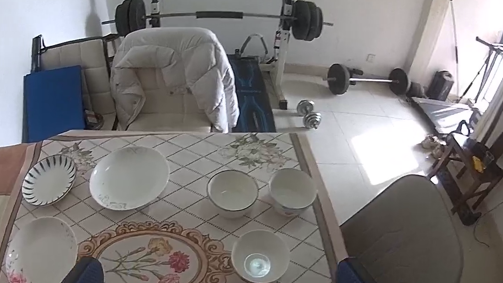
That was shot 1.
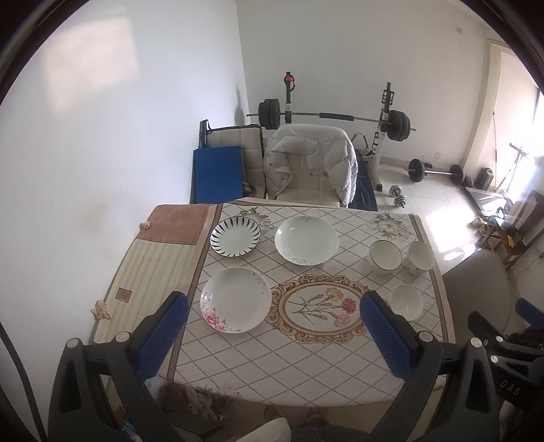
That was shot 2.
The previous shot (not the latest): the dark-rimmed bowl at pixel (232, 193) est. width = 11.2 cm
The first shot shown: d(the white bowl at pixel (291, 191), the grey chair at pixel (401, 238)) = 33.3 cm
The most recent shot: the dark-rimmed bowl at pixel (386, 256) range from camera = 60.2 cm
